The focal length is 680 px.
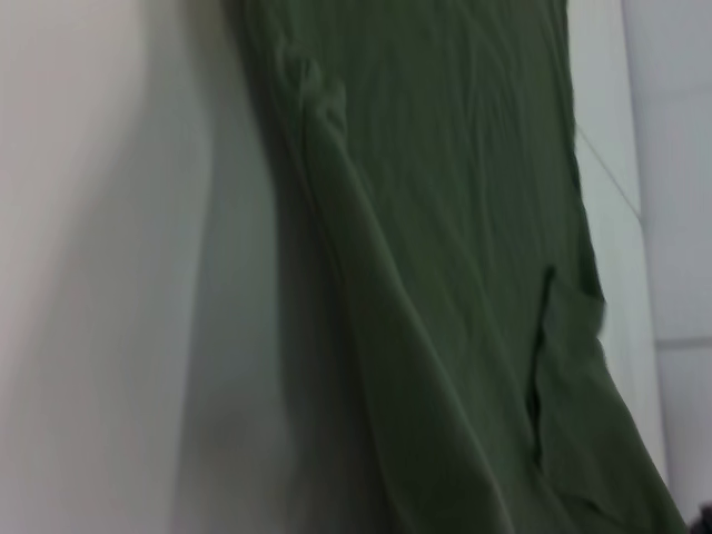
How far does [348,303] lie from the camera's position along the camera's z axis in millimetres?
290

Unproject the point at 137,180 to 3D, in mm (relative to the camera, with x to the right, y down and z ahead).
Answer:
(-65, -28, 211)

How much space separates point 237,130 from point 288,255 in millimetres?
51

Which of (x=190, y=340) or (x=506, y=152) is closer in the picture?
(x=190, y=340)

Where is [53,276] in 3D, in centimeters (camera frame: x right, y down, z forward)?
(-7.8, 0.1, 18.2)

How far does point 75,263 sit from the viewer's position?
0.188 metres

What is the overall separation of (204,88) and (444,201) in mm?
191

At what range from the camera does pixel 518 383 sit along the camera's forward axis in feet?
1.474

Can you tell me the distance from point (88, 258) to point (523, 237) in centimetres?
37.7

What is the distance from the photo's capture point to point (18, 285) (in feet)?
0.568

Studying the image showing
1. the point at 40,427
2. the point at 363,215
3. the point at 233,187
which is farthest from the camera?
the point at 363,215

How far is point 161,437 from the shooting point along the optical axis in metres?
0.202

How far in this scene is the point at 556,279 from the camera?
1.807 ft

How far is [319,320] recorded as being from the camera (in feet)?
0.910

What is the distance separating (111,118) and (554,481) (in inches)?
15.14

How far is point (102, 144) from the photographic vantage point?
202mm

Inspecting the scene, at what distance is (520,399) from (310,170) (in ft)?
0.793

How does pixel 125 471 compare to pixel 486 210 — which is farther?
pixel 486 210

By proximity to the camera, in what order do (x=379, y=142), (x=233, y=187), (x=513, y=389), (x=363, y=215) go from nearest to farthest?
(x=233, y=187) < (x=363, y=215) < (x=379, y=142) < (x=513, y=389)

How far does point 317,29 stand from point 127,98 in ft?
0.413

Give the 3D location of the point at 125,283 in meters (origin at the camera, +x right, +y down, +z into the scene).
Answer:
(-0.066, 0.003, 0.200)

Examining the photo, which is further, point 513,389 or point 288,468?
point 513,389

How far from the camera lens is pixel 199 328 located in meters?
0.222
